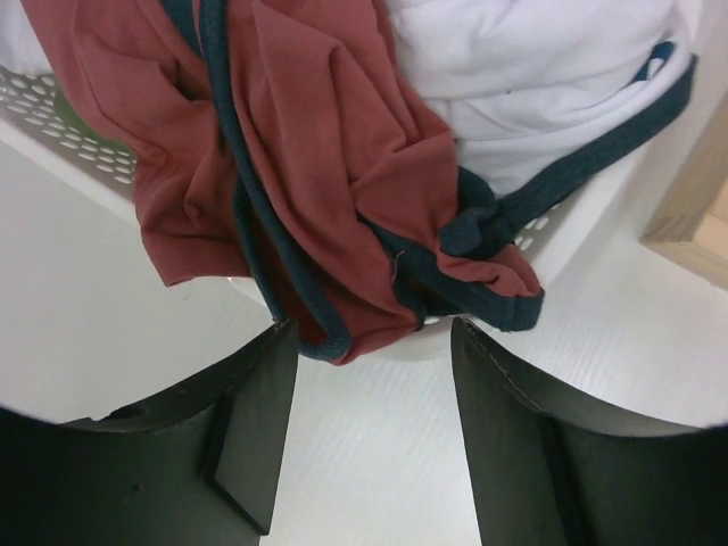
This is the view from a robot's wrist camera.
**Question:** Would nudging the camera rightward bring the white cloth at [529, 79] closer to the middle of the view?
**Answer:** yes

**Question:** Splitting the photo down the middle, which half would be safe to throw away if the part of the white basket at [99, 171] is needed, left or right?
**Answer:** right

